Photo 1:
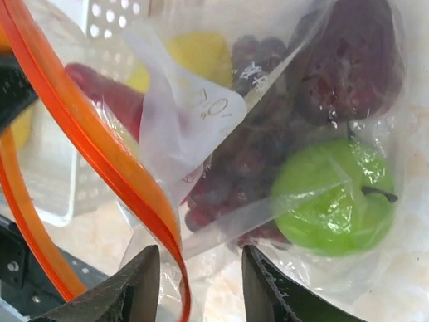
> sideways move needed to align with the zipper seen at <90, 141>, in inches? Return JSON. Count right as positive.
{"right_in": -1.4}
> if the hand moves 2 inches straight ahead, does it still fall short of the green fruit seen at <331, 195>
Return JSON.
{"result": true}
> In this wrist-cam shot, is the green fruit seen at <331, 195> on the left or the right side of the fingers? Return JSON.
{"result": "right"}
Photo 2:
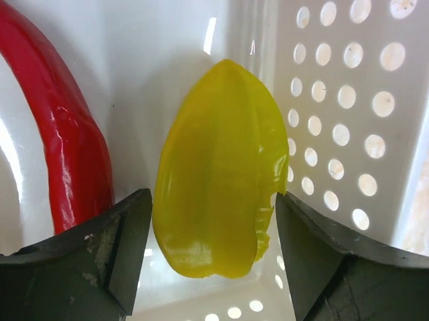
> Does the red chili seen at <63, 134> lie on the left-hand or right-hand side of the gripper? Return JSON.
{"result": "left"}
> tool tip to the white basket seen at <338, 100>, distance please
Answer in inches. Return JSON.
{"result_in": 3.0}
